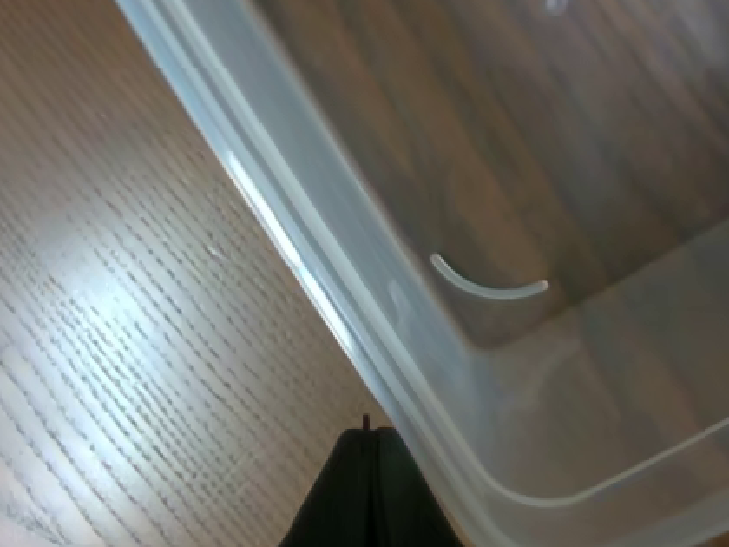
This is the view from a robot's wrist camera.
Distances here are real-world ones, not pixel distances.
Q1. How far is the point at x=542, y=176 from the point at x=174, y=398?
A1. Looks like 145 mm.

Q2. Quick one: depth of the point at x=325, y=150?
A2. The depth is 182 mm.

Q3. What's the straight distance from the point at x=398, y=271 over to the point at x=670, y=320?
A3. My estimate is 91 mm.

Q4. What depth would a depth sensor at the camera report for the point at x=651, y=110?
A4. I'd estimate 177 mm.

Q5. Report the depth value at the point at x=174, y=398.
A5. 196 mm.

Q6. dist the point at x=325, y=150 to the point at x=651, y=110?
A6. 105 mm or so.

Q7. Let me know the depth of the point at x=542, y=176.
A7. It's 181 mm away.

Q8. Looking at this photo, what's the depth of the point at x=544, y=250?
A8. Looks like 184 mm.

